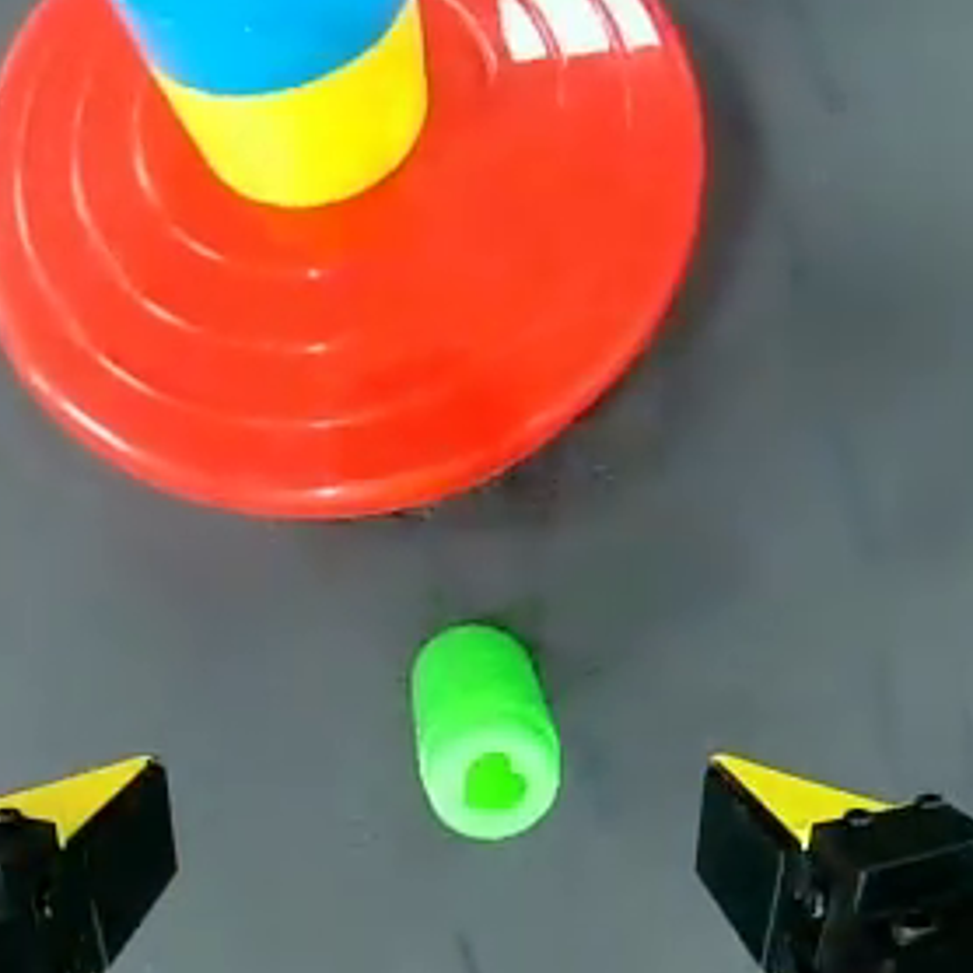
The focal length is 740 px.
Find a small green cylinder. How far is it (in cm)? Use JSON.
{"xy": [484, 726], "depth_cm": 11.5}
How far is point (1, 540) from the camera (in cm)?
16.0
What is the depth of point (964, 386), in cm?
16.2
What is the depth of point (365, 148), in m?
0.12
